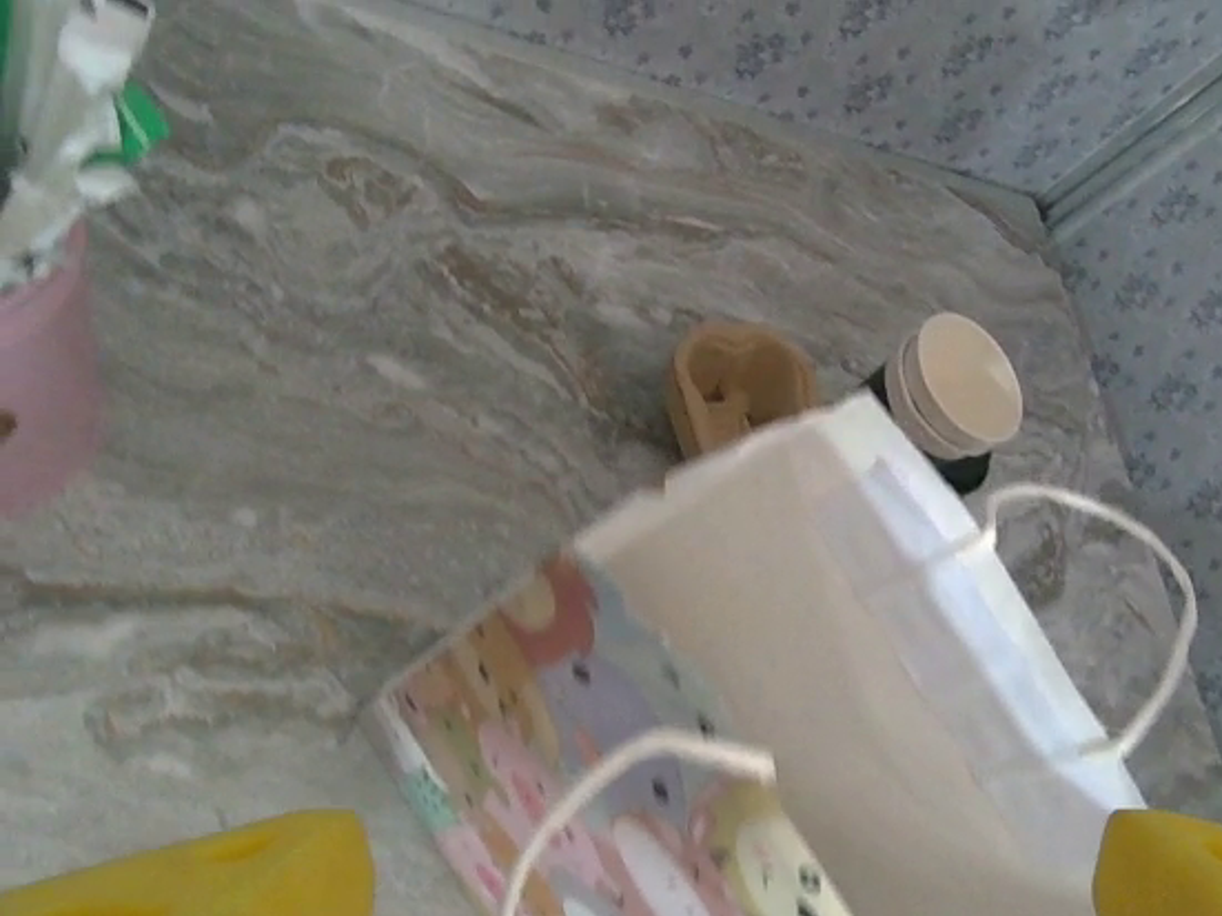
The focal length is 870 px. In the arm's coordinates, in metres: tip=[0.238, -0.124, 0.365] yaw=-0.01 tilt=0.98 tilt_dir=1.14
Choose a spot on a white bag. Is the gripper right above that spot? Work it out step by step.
White bag: pixel (859, 628)
Spot straight below the gripper: (309, 901)
Gap right in the picture: about 0.140 m
Gap up in the picture: about 0.088 m
Picture right, in the arm's axes = (cos(yaw), sin(yaw)) = (cos(-0.01), sin(-0.01)) = (1.000, -0.010)
Picture up, in the arm's axes = (-sin(yaw), cos(yaw)) = (0.010, 1.000)
Move = gap right * picture right + gap up * picture up = 0.140 * (1.000, -0.010) + 0.088 * (0.010, 1.000) = (0.141, 0.087) m
Target = tip + move = (0.238, -0.124) + (0.141, 0.087) = (0.379, -0.037) m
Distance to move = sqrt(0.141^2 + 0.087^2) = 0.166 m
Lined up (within 0.02 m)? 0.166 >= 0.02, so no
